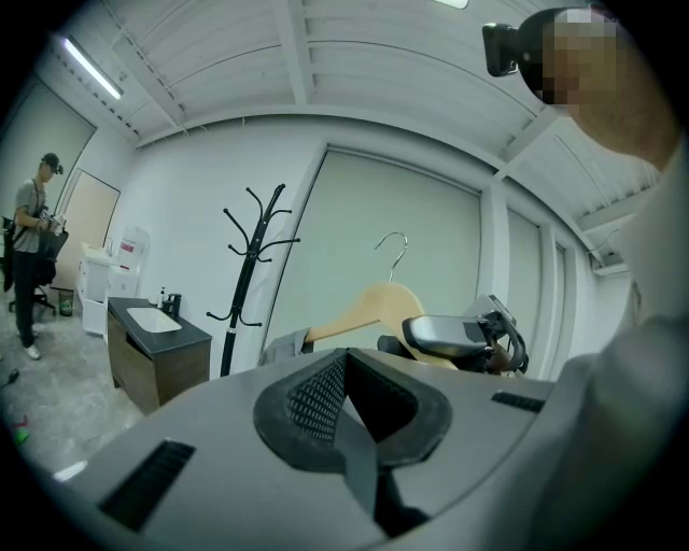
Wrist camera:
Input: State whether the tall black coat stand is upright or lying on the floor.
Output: Upright
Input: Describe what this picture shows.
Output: A fisheye view of a bright white room shows a wooden hanger held up near a gripper, with a black coat stand, a sink cabinet, a person standing at the left and another person close by at the right.
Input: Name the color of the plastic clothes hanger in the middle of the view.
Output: It's light tan, but looks wooden, not plastic.
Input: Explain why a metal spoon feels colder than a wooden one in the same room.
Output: Metal conducts heat away from your hand faster than wood does.
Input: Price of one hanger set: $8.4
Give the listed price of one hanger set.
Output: $8.4
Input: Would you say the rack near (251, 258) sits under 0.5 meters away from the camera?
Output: no
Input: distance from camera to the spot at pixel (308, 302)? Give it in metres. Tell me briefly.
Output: The camera sees the spot at pixel (308, 302) at a depth of 1.141 meters.
